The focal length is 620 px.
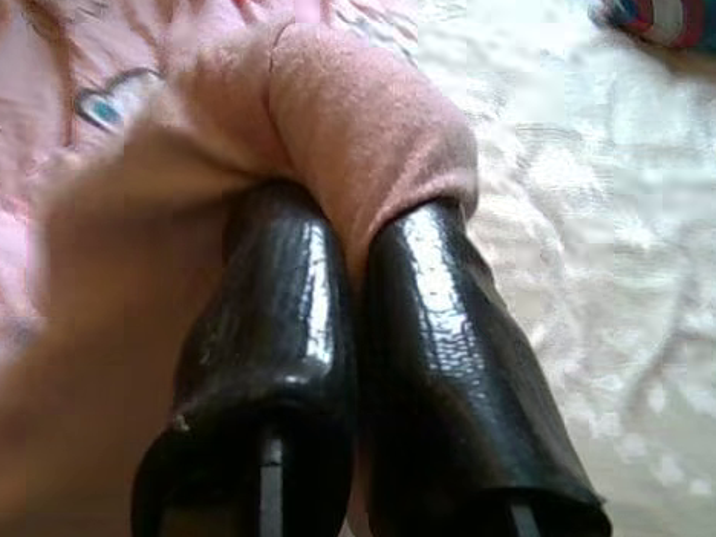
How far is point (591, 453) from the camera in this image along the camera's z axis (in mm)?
467

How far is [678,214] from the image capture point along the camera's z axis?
28.31 inches

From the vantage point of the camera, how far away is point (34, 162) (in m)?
0.508

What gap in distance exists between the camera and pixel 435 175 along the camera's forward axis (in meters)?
0.070

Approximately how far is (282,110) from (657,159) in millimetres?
819

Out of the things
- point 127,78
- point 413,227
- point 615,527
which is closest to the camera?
point 413,227

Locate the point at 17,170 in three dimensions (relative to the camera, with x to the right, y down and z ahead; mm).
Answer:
(-286, -82, 494)

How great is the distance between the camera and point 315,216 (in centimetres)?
6.8

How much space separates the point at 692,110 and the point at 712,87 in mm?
97

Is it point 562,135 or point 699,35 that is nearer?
point 562,135

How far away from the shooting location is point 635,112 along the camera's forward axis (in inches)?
34.31

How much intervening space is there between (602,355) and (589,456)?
0.106 m

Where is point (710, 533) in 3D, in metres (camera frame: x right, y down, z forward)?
(0.248, 0.187, 0.441)

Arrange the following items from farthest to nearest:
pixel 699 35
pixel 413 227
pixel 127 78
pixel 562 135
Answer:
pixel 699 35 → pixel 562 135 → pixel 127 78 → pixel 413 227

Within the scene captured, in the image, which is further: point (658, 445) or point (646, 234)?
point (646, 234)

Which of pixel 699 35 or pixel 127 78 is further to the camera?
pixel 699 35

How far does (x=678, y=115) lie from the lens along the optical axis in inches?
34.89

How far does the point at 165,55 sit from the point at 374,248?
701mm

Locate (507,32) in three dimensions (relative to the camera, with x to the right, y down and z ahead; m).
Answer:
(0.229, -0.366, 0.974)

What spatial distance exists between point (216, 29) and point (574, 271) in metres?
0.493

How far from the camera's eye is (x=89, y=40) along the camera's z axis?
65.5 centimetres

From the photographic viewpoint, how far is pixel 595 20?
1064mm

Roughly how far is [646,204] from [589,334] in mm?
246
